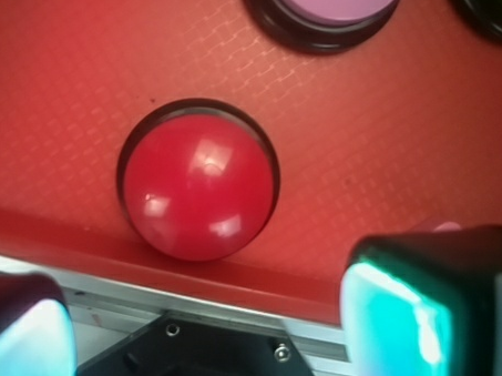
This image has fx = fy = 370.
the red button - width:
7.6 centimeters
closest to lens, the orange tray or the red button:
the red button
